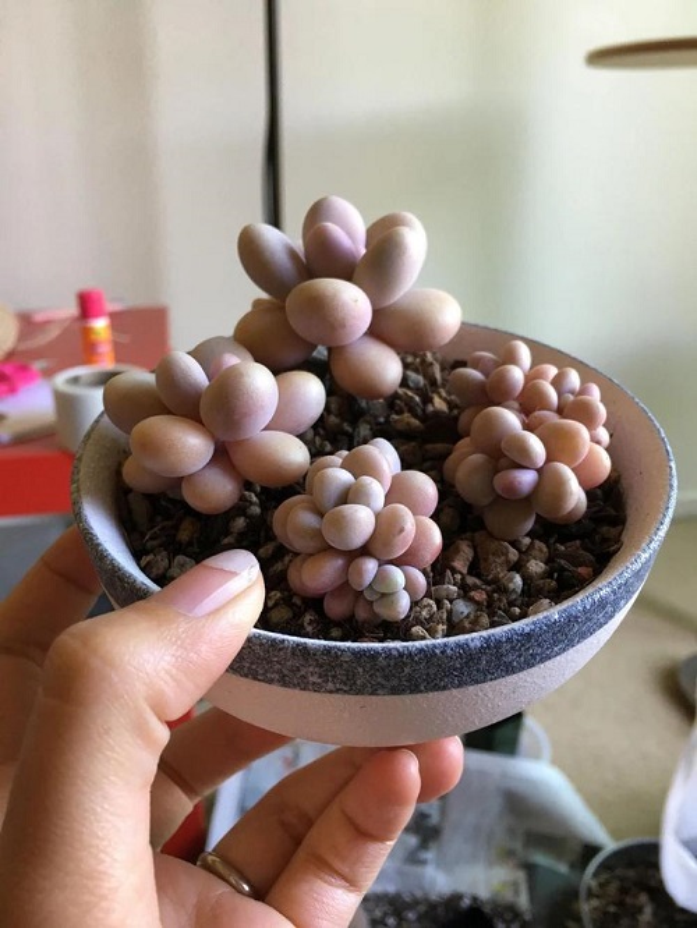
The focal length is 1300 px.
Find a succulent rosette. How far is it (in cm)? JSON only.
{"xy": [343, 297], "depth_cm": 25.7}
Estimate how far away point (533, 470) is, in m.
0.252
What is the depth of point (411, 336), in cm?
27.0
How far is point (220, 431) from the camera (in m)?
0.244
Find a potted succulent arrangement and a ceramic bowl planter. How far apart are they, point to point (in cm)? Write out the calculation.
Potted succulent arrangement: at (382, 489), depth ≈ 24.1 cm
Ceramic bowl planter: at (416, 668), depth ≈ 22.6 cm
Offset in the image plane ≈ 3.1 cm
Depth offset = 24.1 - 22.6 = 1.5 cm
Total distance = sqrt(offset in the image plane^2 + depth offset^2) = sqrt(3.1^2 + 1.5^2) = 3.4 cm
